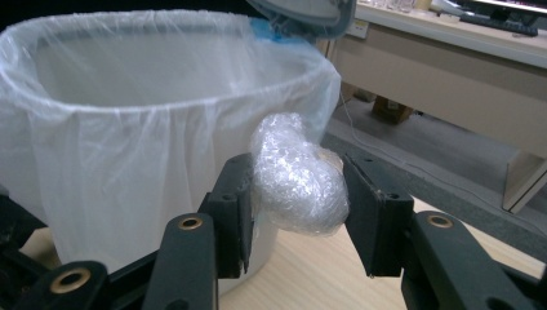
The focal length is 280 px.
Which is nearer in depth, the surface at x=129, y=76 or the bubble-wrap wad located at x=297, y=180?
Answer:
The bubble-wrap wad located at x=297, y=180
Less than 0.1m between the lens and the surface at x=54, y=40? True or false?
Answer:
False
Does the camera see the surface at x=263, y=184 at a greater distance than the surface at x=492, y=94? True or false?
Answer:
False
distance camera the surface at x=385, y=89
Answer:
1.527m
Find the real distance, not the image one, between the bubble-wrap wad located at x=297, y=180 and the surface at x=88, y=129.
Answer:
0.100m
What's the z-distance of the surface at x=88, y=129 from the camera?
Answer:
0.127m
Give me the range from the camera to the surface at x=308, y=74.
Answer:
0.183m
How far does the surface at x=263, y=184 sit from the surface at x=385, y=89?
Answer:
1.601m
